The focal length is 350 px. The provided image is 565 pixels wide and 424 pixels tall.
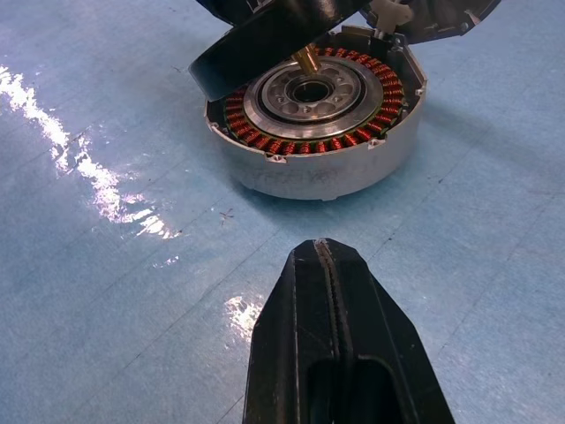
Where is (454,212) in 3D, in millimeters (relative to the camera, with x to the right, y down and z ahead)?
(73, 0, 146)

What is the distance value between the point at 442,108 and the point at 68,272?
19.7cm

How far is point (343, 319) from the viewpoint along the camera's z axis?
6.5cm

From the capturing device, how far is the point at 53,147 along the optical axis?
20.2 centimetres

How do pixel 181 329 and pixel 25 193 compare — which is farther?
pixel 25 193

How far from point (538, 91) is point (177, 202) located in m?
0.19

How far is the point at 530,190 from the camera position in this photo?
14.7 centimetres

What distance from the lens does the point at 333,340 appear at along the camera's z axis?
2.47 inches

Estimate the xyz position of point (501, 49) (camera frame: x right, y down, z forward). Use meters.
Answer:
(0.128, -0.095, 0.200)

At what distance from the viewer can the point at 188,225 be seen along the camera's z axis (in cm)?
15.9

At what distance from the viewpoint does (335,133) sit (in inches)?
5.53

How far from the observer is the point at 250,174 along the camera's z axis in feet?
0.47

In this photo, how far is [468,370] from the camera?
11.5cm

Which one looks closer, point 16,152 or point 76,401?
point 76,401

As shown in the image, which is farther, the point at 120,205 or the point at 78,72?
the point at 78,72

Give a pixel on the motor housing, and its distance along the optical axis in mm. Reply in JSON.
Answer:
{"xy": [318, 137], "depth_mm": 140}

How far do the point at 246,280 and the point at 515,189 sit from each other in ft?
0.40

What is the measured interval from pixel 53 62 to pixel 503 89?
30.2 cm
